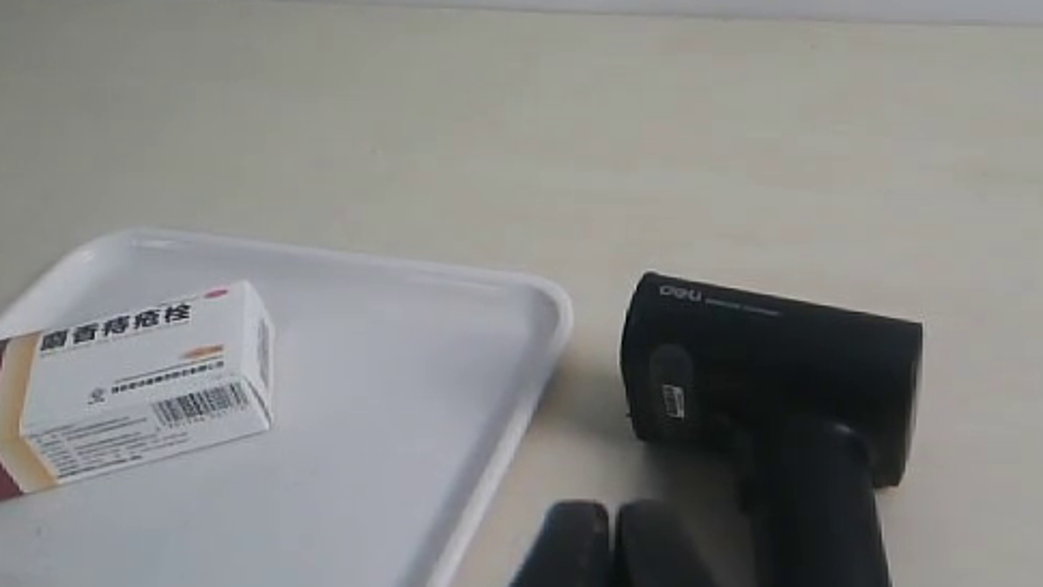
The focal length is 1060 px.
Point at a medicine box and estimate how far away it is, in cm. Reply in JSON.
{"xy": [106, 388], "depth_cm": 40.3}
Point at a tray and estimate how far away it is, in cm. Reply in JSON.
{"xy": [416, 521], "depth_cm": 37.8}
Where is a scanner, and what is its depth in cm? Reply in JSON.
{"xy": [783, 383], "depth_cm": 33.2}
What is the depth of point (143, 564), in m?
0.380
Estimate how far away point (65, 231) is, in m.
0.555
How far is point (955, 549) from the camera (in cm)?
34.3
